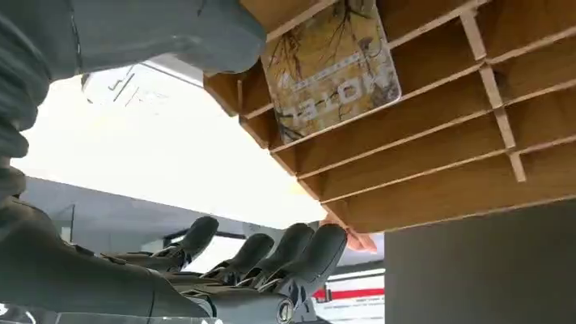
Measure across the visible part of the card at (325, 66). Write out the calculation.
Real size ≈ 5.2 cm
Opposite edges: (269, 89), (385, 43)
Apparent size = √((385 - 269)² + (89 - 43)²) = 125 px
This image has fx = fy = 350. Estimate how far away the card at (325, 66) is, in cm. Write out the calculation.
Distance = focal length × real size / apparent size = 350 × 5.2 / 125 = 14.6 cm
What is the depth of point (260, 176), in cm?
49.5
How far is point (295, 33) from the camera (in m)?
0.15
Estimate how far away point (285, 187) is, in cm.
55.1
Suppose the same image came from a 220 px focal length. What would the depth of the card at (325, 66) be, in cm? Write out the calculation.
Distance = focal length × real size / apparent size = 220 × 5.2 / 125 = 9.2 cm
